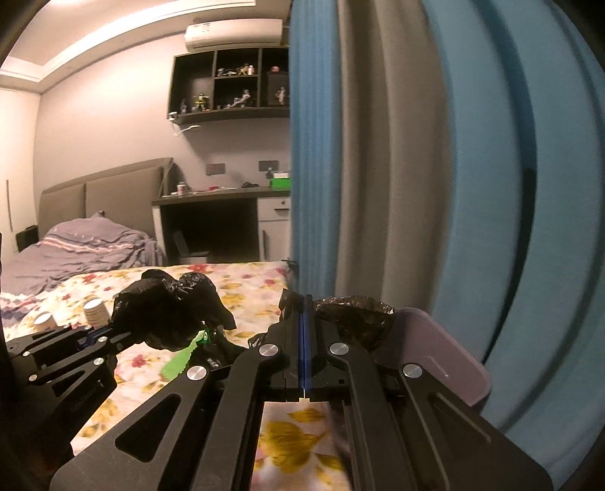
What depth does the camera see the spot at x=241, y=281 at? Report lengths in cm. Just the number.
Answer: 57.9
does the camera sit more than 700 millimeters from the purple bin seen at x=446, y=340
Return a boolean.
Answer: false
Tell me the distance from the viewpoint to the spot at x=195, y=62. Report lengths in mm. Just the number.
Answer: 1303
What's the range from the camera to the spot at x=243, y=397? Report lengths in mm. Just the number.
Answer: 56
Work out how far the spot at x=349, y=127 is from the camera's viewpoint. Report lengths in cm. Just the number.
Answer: 42.5
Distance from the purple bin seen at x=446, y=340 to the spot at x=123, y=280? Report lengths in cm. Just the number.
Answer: 80.9
